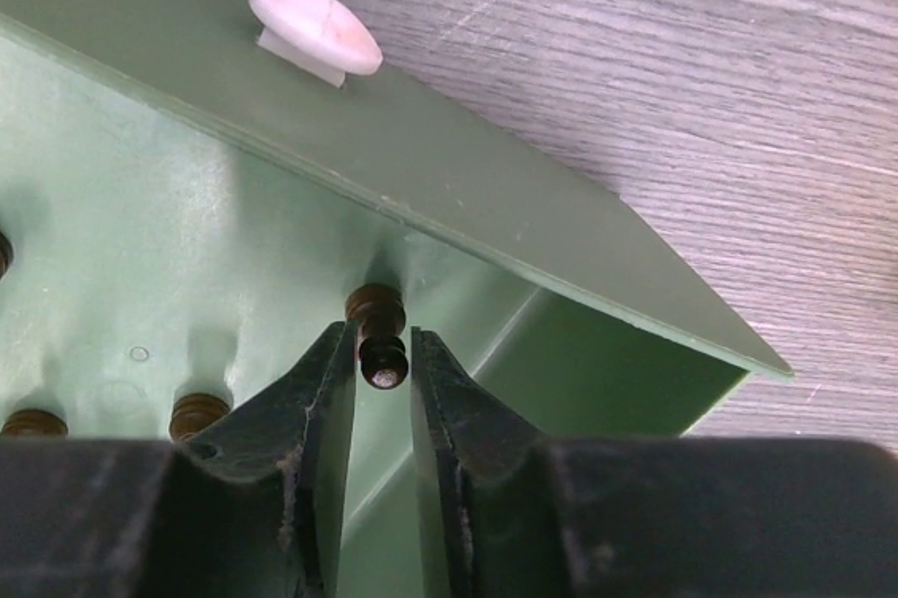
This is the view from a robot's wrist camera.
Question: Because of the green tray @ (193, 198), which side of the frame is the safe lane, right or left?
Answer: right

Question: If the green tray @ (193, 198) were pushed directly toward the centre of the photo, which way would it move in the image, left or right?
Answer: right

